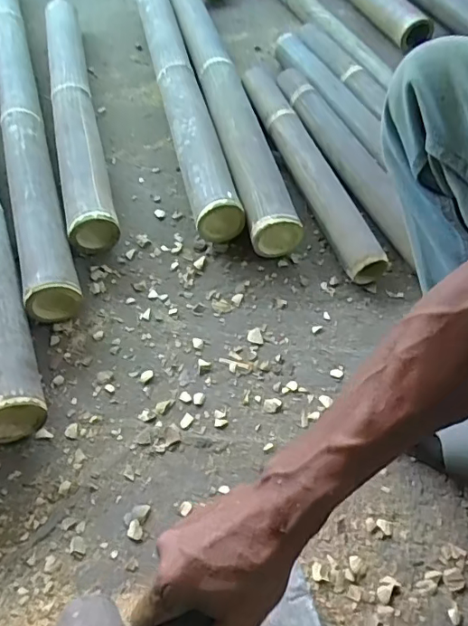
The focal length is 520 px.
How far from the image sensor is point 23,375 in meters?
0.657

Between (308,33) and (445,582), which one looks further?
(308,33)

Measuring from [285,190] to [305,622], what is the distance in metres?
0.617

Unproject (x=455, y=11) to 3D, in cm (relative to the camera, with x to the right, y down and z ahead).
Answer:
(48.4, -65.7, 111.6)

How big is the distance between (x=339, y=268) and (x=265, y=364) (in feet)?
0.706

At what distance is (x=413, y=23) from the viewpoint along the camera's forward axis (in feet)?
3.820

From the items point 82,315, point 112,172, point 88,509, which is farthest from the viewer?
point 112,172

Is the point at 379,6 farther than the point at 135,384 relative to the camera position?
Yes

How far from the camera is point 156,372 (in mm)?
744

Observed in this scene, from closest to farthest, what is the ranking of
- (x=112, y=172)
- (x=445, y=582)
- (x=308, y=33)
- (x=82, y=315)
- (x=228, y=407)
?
(x=445, y=582)
(x=228, y=407)
(x=82, y=315)
(x=112, y=172)
(x=308, y=33)

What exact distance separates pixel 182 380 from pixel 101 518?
0.203m

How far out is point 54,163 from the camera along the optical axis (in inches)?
37.71

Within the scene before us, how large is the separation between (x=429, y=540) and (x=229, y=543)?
34.3cm

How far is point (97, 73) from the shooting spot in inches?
46.81

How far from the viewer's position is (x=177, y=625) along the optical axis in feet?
1.146

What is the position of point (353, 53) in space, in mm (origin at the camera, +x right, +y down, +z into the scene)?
(244, -528, 1044)

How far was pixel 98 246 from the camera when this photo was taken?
0.859 metres

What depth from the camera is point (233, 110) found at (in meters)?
0.971

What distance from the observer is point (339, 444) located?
13.67 inches

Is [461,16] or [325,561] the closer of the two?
[325,561]

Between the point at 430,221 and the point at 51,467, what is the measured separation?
0.539 metres

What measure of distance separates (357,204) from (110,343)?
461mm

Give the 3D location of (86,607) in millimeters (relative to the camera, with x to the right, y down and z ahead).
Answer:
(-144, 287, 513)
